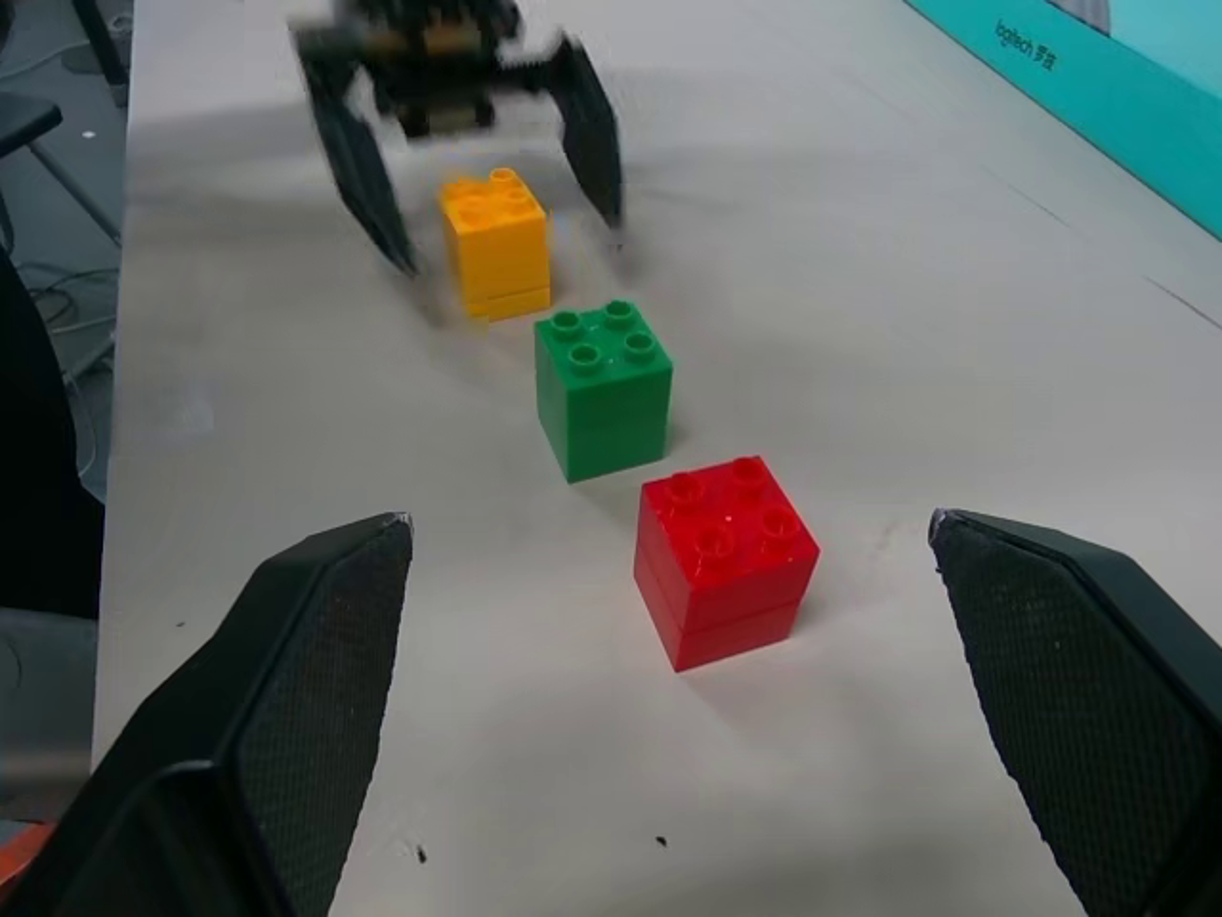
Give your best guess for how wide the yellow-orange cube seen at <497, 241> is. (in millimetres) My estimate is 33 millimetres.
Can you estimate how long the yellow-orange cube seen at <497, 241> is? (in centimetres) I make the yellow-orange cube seen at <497, 241> about 4.7 centimetres.
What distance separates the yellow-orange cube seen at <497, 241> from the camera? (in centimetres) Close to 24.3 centimetres.
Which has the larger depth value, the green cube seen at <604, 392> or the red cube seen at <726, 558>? The green cube is farther.
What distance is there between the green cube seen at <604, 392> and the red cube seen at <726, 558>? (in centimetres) It's about 6.0 centimetres.
